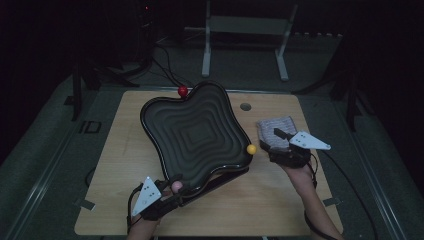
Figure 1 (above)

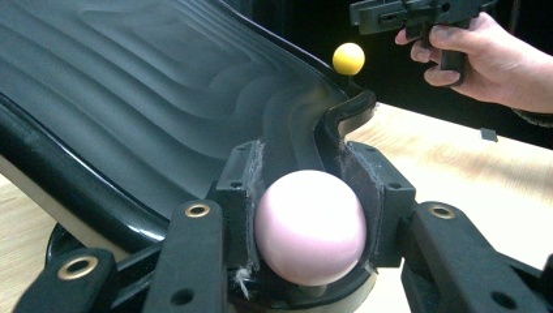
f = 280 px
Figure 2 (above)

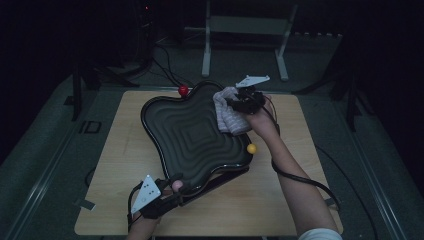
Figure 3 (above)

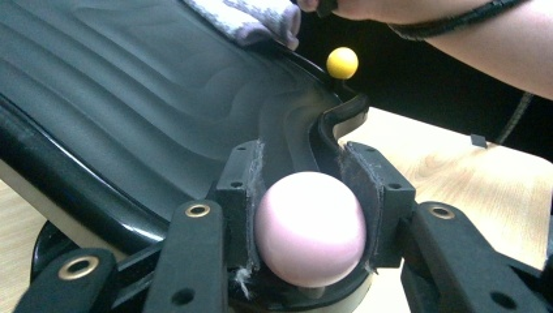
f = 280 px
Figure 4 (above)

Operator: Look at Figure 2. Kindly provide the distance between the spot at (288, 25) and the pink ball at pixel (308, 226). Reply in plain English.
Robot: The distance separating the spot at (288, 25) and the pink ball at pixel (308, 226) is roughly 160.0 cm.
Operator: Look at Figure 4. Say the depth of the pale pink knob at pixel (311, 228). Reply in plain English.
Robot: Measured from the camera, the pale pink knob at pixel (311, 228) is 7.6 cm away.
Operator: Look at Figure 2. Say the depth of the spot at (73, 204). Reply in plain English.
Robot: The depth at the spot at (73, 204) is 8.7 cm.
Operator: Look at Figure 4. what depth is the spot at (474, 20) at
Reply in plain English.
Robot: The spot at (474, 20) appears at a camera distance of 23.6 cm.
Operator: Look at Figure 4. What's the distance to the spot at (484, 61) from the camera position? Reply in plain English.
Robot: From where the picture was taken, the spot at (484, 61) is about 25.5 cm away.
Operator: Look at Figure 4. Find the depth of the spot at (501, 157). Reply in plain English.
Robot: Along the camera's viewing axis, the spot at (501, 157) is 42.3 cm out.
